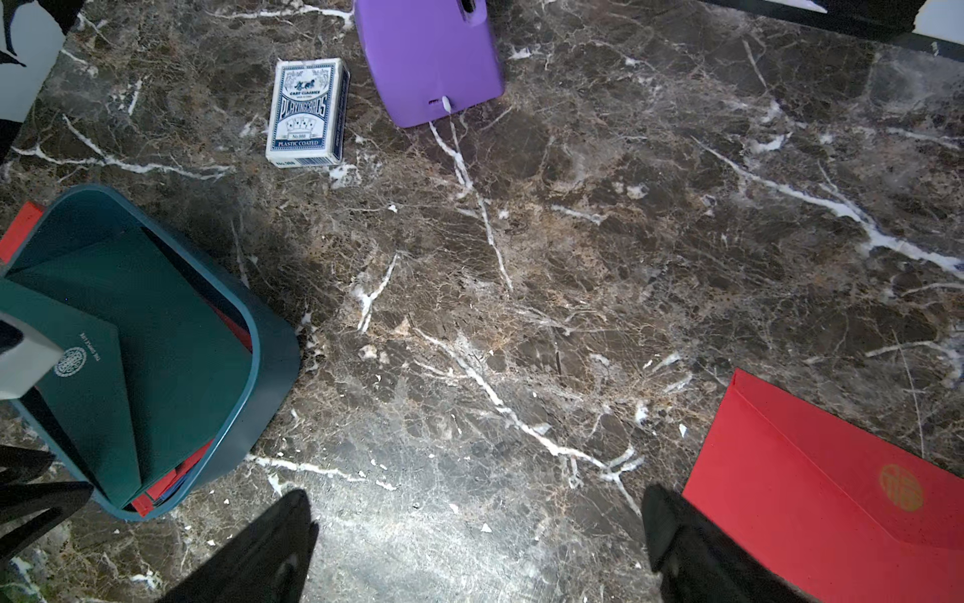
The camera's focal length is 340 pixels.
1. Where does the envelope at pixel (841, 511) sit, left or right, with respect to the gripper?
I'm going with right.
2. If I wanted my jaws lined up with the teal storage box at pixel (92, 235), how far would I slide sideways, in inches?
Close to 13.8 inches left.
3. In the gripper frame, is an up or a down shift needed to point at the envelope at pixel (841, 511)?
Go down.
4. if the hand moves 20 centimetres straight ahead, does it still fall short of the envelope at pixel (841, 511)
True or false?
False
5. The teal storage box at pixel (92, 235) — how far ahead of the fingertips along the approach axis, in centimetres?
23.5 centimetres.
